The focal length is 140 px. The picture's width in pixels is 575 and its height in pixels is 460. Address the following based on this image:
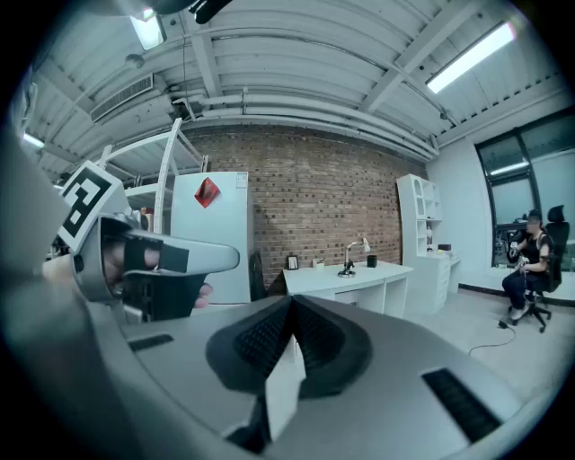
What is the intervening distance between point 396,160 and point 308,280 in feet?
8.092

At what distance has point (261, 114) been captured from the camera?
1.284 metres

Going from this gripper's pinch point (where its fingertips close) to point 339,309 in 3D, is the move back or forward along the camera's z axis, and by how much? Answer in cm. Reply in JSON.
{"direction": "back", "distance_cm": 2.8}

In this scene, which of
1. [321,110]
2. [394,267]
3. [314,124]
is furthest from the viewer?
[314,124]

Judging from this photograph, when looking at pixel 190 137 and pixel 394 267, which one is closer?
pixel 394 267

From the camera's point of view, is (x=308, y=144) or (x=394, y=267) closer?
(x=394, y=267)

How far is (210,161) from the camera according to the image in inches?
53.03

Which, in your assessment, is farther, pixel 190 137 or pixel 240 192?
pixel 190 137

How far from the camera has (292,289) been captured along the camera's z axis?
87.0 cm

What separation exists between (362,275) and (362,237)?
2.265 feet

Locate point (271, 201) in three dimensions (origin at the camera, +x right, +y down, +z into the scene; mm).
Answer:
(-211, -303, 1450)

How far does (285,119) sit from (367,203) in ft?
4.900

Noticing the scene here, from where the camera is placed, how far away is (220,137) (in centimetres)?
137.7

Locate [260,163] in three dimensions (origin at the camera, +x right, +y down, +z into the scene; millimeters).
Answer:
(-347, -764, 1449)

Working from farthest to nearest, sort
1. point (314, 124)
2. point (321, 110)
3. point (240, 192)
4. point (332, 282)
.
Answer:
point (314, 124) > point (321, 110) > point (332, 282) > point (240, 192)

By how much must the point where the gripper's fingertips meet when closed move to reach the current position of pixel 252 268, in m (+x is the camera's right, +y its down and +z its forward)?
(-0.262, 0.220, 0.808)

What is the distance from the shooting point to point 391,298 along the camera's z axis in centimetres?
120.1

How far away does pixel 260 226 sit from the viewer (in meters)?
1.417

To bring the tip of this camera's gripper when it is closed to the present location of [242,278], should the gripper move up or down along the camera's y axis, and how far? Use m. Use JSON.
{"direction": "down", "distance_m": 0.247}

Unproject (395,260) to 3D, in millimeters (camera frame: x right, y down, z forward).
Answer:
(1576, 463, 1727)

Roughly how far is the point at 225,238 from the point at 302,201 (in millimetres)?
979

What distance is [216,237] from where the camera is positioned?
2.470 feet

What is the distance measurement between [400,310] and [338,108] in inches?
91.53

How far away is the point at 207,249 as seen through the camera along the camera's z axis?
0.106 metres

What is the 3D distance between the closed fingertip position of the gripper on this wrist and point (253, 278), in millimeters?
910

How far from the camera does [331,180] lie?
1590mm

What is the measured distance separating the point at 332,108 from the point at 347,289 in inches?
72.00
